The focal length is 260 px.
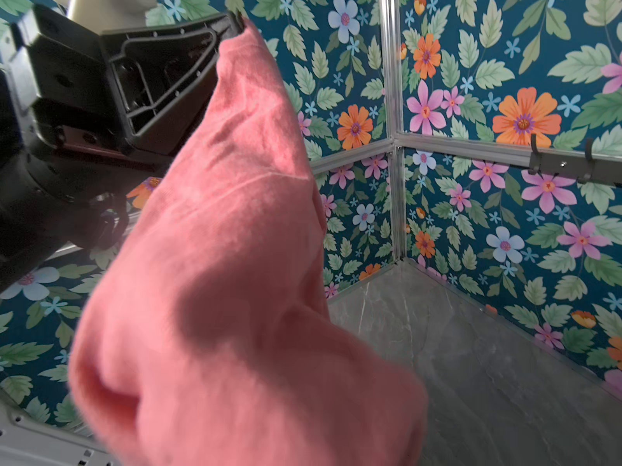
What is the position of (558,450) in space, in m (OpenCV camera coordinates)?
(0.413, 0.342, 0.400)

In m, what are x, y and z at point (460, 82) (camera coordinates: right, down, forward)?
(0.334, -0.313, 0.539)

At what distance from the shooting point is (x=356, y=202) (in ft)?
2.684

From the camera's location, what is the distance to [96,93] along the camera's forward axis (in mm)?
150

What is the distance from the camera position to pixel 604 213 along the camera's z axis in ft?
1.298

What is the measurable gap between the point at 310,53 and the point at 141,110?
586 mm

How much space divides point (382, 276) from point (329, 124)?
1.572 feet

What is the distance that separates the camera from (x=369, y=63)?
67.6 cm

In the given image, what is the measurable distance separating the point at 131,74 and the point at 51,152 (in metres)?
0.055

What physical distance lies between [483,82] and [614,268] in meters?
0.405

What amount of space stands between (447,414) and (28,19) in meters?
0.675

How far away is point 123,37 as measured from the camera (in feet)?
0.500

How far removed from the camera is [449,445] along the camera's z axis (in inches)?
17.65

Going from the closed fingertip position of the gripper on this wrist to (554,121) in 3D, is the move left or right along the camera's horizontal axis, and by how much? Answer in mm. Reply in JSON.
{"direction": "right", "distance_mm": 422}

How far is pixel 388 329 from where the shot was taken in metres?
0.678

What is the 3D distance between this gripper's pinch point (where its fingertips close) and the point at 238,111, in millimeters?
111

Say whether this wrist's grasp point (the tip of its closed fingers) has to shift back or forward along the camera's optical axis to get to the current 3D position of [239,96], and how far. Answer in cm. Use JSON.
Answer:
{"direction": "forward", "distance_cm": 3.1}

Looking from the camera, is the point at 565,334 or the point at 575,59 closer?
the point at 575,59

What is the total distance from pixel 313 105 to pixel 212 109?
59.4 centimetres

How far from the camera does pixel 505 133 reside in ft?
1.615

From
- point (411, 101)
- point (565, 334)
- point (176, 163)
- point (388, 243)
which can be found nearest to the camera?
point (176, 163)

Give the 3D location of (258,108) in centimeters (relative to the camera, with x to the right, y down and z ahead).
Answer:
(-2.3, -5.3, 12.0)

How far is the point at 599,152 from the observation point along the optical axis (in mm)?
373

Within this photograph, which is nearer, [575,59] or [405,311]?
[575,59]

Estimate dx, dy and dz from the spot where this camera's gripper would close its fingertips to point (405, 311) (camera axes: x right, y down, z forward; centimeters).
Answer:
(25.9, 15.7, 61.7)

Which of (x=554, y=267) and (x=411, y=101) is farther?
(x=411, y=101)

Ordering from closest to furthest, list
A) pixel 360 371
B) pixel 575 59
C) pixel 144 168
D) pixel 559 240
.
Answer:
pixel 360 371 → pixel 144 168 → pixel 575 59 → pixel 559 240
